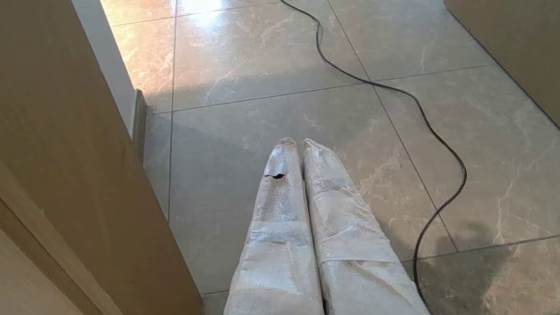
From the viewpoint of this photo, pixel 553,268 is 0.825 metres away.
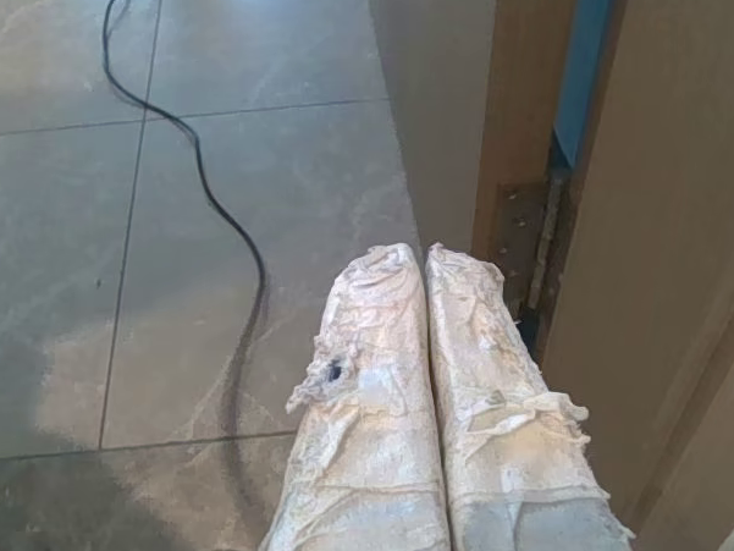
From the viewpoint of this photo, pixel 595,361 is 0.584 metres away.
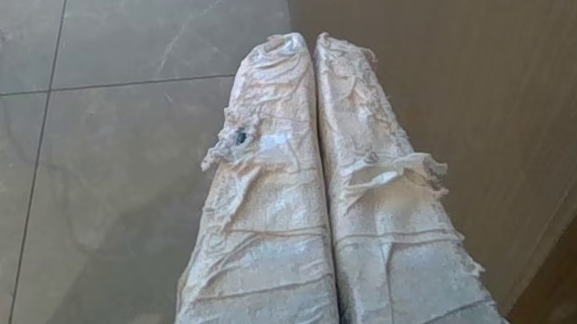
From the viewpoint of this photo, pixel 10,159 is 0.913 metres away.
